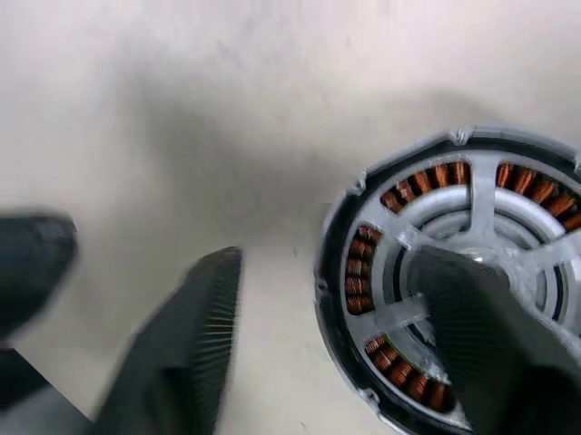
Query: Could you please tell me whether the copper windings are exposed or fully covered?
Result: The copper windings are exposed, showing through the openings between the spokes.
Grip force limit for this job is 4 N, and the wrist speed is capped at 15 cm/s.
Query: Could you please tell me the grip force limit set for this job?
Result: The grip force limit for this job is 4 N.
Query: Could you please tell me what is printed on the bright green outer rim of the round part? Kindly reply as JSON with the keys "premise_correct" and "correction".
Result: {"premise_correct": false, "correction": "The outer rim of the round part is black, not bright green."}
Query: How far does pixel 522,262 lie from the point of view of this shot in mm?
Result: About 93 millimeters.
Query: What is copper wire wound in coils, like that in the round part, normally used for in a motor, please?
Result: It normally carries electric current to create the magnetic field that makes the motor turn.
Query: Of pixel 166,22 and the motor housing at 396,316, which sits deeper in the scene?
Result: Pixel 166,22.
